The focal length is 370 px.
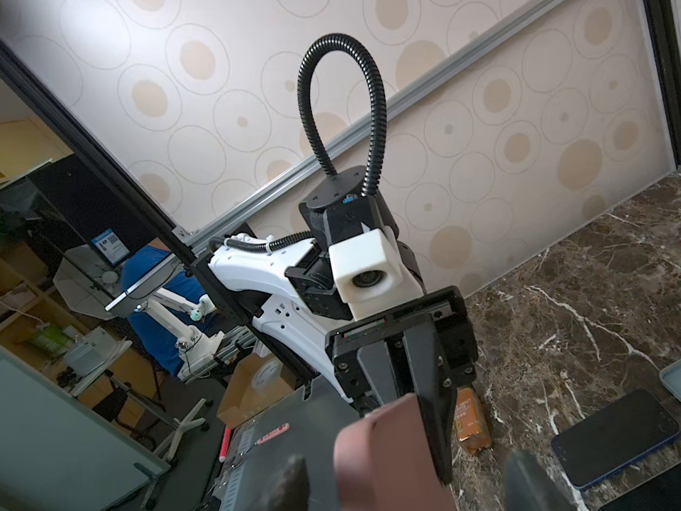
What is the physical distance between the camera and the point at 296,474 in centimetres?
8.9

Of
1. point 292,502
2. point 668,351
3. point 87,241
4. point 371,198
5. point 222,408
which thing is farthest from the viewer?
point 222,408

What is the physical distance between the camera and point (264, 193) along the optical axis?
0.778 metres

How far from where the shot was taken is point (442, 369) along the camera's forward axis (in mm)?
228

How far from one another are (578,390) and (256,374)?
830 mm

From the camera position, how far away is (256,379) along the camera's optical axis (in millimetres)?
1044

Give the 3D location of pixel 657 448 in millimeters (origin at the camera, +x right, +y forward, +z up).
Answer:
(378, 368, -216)

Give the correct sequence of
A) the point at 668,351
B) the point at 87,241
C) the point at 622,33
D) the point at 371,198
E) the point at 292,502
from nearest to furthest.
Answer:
the point at 292,502 < the point at 371,198 < the point at 668,351 < the point at 622,33 < the point at 87,241

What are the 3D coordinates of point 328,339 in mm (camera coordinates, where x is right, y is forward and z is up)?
(-6, 266, -57)

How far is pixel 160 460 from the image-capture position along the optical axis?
8.321ft

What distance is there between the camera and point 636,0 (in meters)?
0.615

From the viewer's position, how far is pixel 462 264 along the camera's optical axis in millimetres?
839

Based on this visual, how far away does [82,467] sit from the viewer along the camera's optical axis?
8.101ft

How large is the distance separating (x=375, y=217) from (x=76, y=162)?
0.890 metres

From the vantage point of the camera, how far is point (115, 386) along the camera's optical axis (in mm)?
2843

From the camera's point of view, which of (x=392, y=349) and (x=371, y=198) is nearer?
(x=371, y=198)

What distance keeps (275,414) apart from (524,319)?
0.640 meters

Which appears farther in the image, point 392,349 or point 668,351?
point 668,351

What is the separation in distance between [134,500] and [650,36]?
3243 mm

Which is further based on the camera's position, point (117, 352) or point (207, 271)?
point (117, 352)

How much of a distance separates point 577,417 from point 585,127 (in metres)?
0.571

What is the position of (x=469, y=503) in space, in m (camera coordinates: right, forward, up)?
(0.181, 0.476, -0.323)

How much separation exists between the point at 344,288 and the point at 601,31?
2.613 feet
